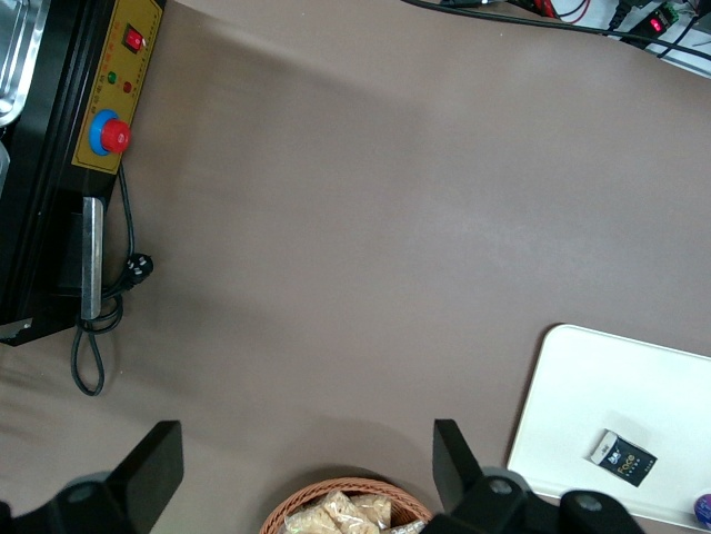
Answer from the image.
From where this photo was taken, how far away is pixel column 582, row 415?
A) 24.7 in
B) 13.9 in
A) 24.7 in
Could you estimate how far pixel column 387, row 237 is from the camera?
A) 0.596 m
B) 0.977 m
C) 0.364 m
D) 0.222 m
A) 0.596 m
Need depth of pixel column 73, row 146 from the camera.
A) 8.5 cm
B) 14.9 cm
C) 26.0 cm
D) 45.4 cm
D) 45.4 cm
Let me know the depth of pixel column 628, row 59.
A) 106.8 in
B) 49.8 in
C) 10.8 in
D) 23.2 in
D) 23.2 in
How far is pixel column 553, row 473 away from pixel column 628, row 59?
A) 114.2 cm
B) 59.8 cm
B) 59.8 cm
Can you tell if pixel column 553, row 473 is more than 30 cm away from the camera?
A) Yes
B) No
A) Yes
